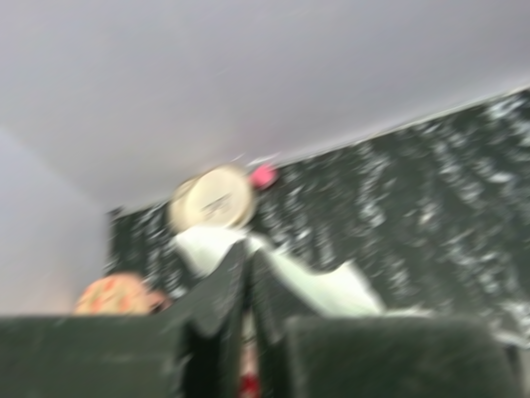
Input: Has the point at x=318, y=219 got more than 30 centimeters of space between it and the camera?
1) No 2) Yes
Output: 2
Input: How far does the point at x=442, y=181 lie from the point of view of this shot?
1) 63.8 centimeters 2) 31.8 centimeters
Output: 1
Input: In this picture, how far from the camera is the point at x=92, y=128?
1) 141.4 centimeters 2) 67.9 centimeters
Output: 2
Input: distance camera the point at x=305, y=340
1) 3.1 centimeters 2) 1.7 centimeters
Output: 1
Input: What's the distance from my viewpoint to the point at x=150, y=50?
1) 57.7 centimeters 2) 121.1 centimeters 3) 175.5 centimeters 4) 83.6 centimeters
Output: 1
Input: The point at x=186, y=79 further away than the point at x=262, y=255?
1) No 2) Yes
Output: 2
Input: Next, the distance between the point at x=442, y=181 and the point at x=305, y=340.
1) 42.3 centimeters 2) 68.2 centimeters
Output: 2
